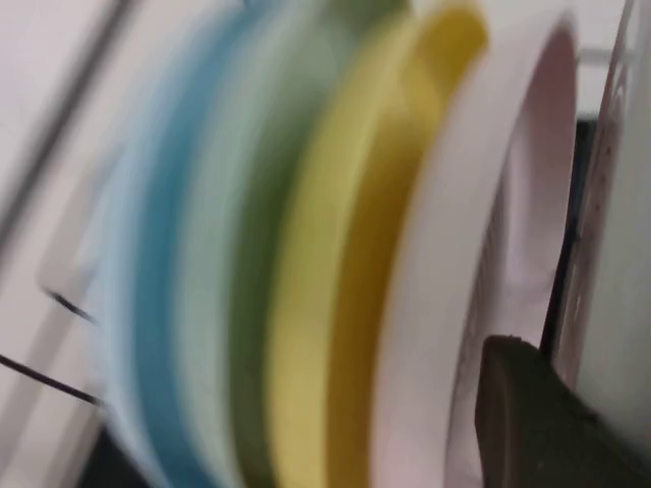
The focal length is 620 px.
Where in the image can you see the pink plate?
(458, 254)

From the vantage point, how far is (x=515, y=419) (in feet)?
0.29

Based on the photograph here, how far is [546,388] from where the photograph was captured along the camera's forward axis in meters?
0.09

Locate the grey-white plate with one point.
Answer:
(629,244)

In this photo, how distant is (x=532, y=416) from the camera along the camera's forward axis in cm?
8.7

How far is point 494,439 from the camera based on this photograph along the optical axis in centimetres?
10.3

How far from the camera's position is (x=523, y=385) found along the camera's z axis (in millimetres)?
95

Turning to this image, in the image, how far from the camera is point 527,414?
87 mm

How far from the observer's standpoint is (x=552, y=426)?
0.09m

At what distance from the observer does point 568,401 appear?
0.09m
